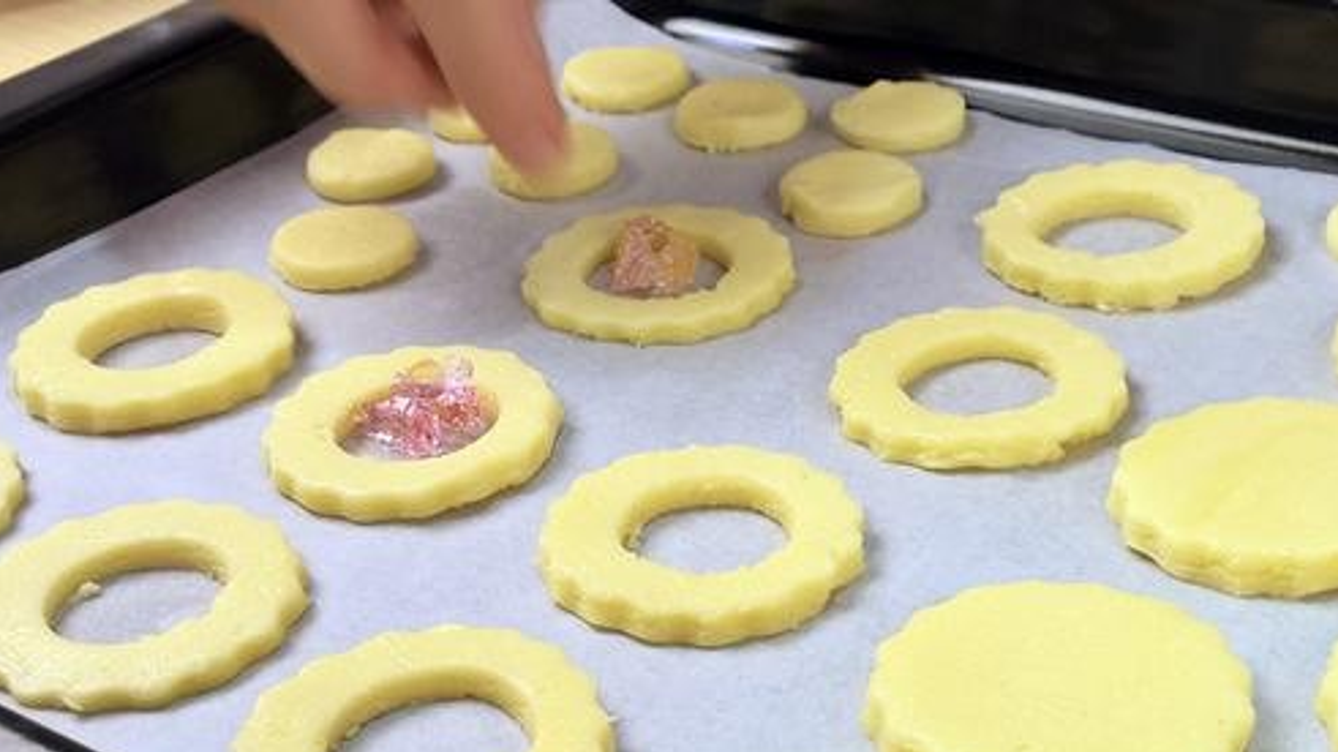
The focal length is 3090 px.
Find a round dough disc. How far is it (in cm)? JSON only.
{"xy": [1061, 707], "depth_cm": 48.7}
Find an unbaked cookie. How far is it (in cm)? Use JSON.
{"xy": [1284, 497], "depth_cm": 53.1}
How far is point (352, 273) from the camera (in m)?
0.638
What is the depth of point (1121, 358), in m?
0.585
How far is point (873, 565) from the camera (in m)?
0.537
